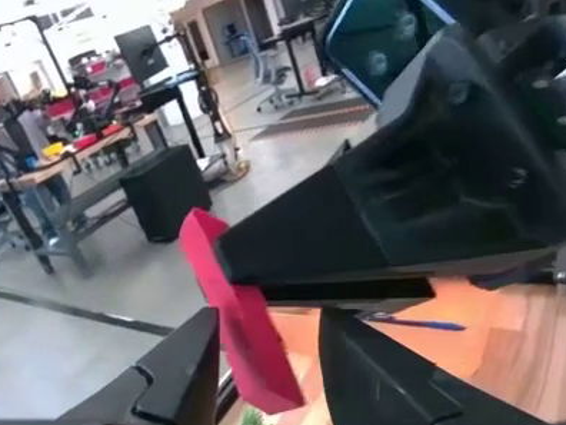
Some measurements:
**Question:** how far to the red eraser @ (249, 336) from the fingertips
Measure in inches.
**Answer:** 0.3 in

